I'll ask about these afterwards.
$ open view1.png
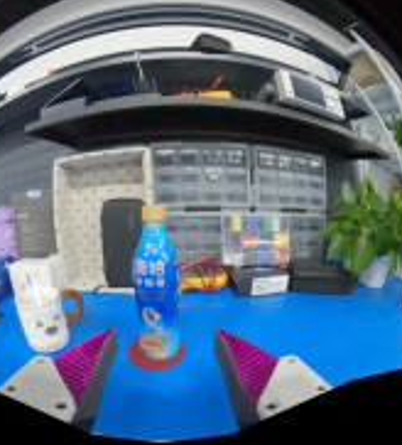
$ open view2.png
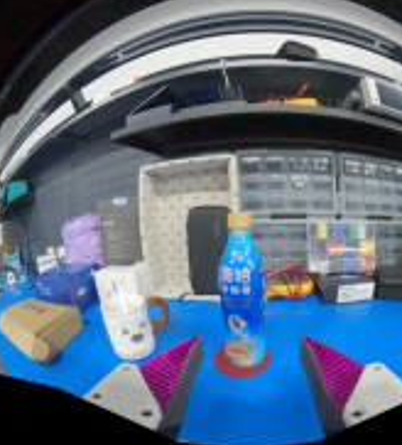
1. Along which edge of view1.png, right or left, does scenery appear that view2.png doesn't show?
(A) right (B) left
(A)
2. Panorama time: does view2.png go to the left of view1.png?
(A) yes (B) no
(A)
